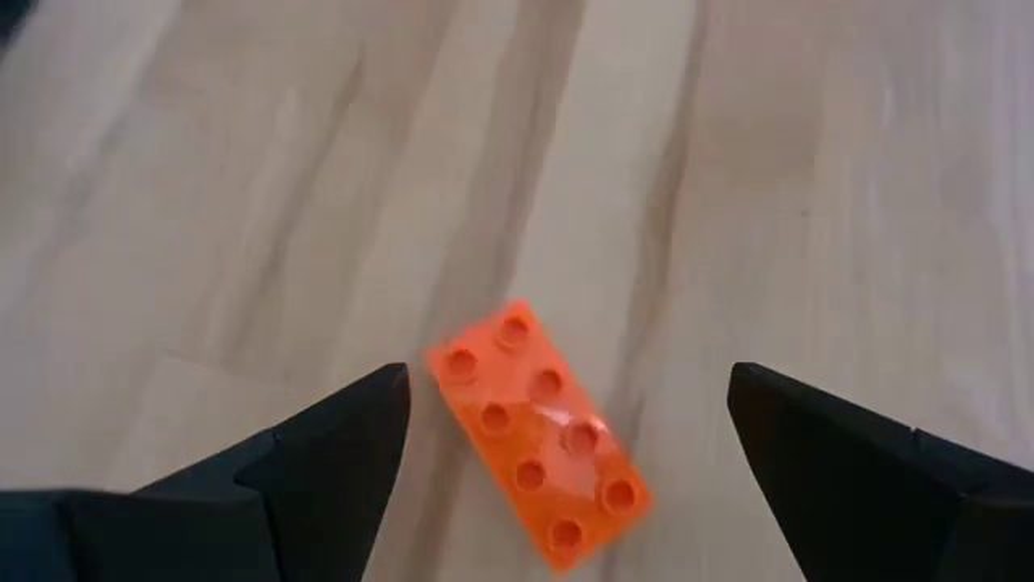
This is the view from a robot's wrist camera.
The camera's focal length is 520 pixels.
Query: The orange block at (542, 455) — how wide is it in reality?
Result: The estimated width of the orange block at (542, 455) is 3.0 centimeters.
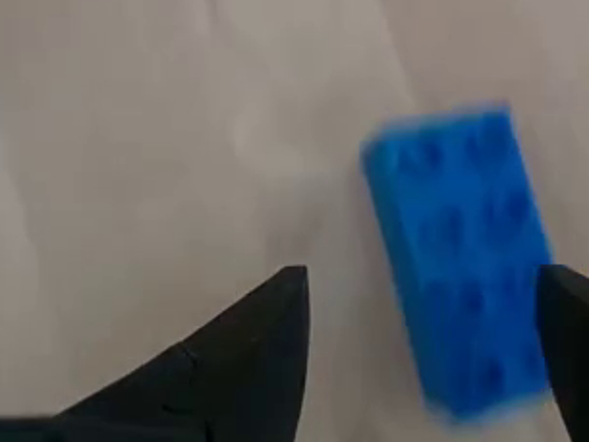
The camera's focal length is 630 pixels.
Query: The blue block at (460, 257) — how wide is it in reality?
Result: The estimated width of the blue block at (460, 257) is 3.4 centimeters.
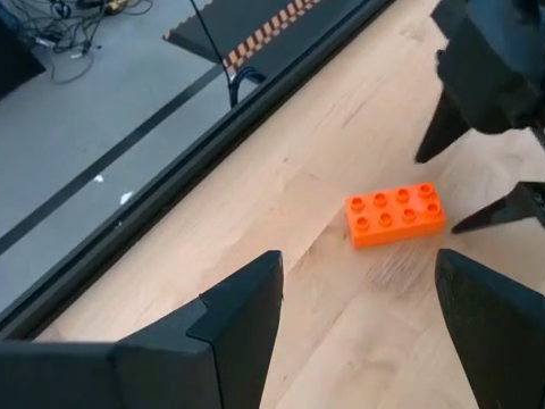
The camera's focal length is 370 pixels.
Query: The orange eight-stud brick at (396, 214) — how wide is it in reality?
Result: The estimated width of the orange eight-stud brick at (396, 214) is 3.7 centimeters.
